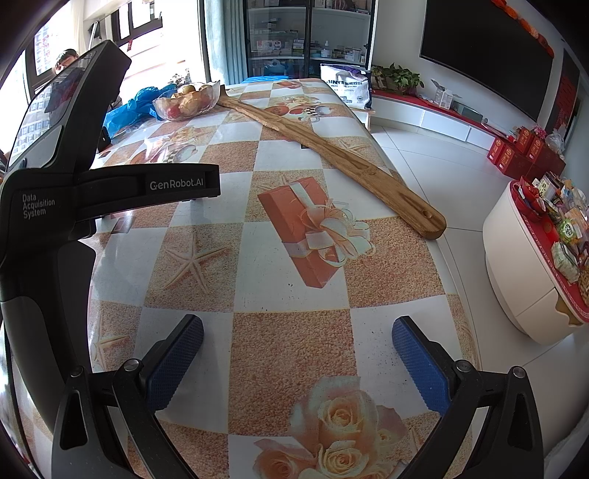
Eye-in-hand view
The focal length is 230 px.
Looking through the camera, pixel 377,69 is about 133.4 centimetres away.
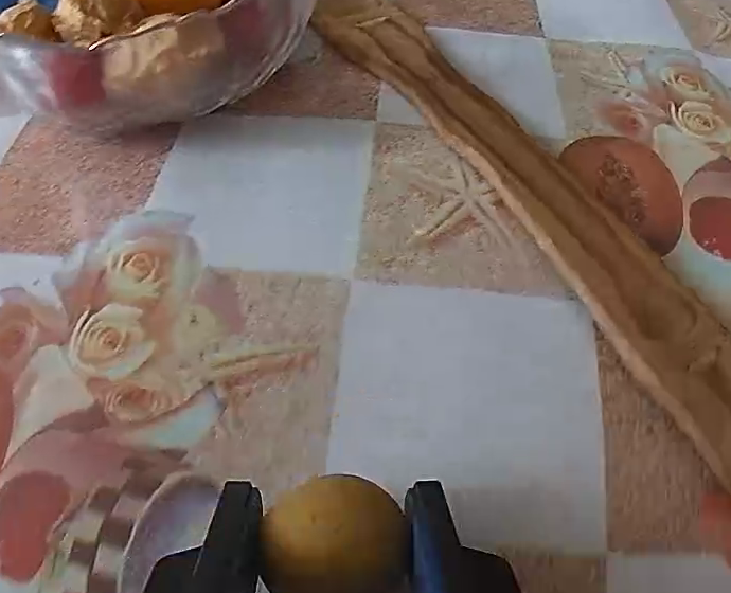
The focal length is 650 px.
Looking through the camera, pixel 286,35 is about 18.9 centimetres away.
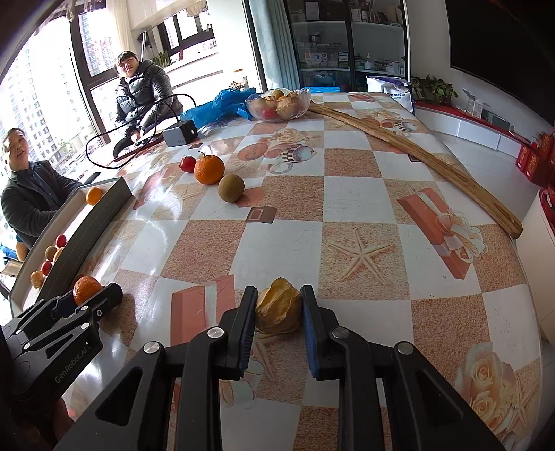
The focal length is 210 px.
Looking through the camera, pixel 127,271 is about 16.4 centimetres away.
